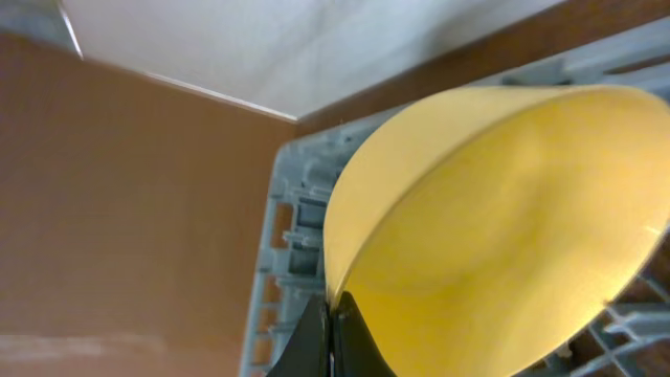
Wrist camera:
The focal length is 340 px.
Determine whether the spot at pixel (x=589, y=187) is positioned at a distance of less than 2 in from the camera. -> no
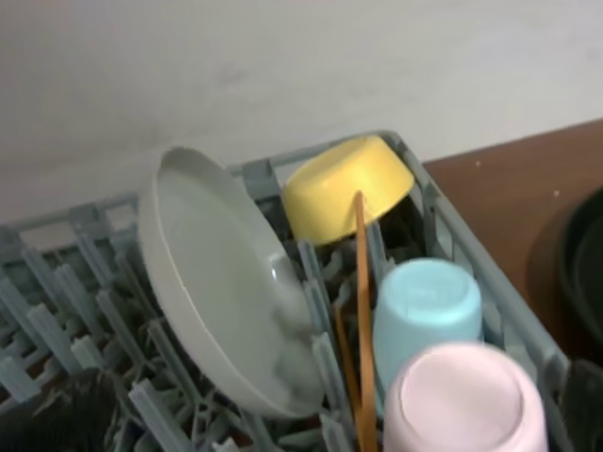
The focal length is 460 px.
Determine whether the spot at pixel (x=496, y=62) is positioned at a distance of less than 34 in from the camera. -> yes
